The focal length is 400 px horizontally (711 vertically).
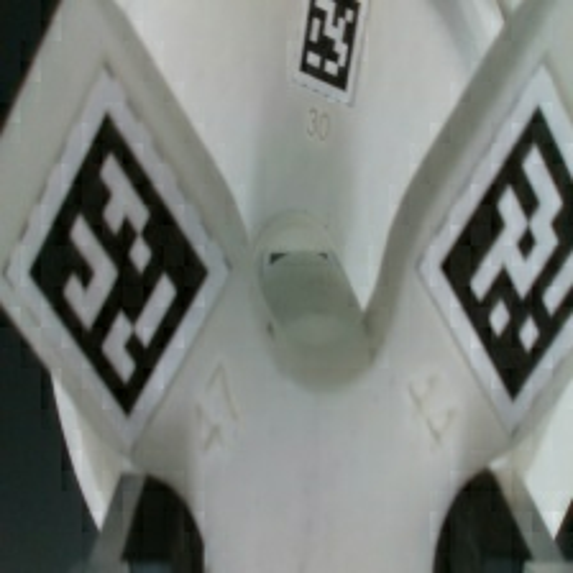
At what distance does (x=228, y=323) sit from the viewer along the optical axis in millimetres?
65

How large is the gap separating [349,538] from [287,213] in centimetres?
10.9

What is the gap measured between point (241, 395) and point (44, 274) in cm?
3.2

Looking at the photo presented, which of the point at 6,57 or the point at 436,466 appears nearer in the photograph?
the point at 436,466

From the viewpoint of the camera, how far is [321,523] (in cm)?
7.4

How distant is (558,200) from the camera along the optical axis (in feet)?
0.203

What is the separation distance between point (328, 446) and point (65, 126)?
50 mm

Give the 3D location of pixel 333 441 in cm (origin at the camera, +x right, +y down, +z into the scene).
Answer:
(0.8, 1.6, 7.0)

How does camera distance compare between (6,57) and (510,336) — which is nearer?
(510,336)

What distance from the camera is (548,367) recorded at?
67 mm

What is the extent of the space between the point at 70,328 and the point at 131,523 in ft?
0.068

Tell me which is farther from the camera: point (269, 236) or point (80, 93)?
point (269, 236)

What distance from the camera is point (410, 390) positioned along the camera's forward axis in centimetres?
6.8

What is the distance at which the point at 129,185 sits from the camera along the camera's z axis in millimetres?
60

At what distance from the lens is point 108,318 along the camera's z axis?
64 millimetres

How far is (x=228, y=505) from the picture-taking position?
0.237 feet

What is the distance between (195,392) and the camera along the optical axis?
6.7 centimetres

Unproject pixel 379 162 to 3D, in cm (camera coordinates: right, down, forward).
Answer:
(3.8, -2.9, 17.2)

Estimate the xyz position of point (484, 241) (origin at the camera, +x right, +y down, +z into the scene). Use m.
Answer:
(0.030, -0.004, 0.063)
